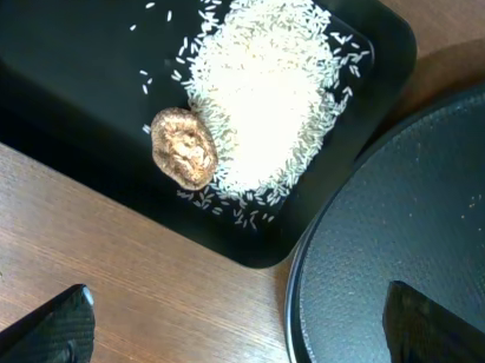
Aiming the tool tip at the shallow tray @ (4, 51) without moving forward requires 156 millimetres to the left and 32 millimetres up.
